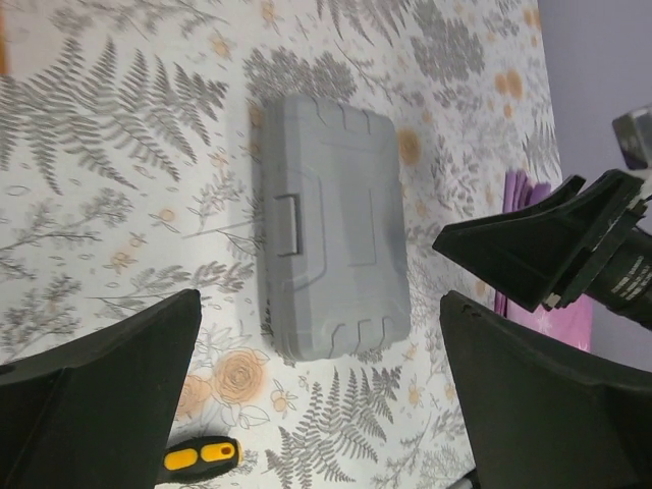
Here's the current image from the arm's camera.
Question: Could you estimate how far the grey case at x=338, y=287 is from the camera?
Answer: 29.2 cm

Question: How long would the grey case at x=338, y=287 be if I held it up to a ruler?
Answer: 19.2 cm

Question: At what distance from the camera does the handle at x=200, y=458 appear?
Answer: 24.6 cm

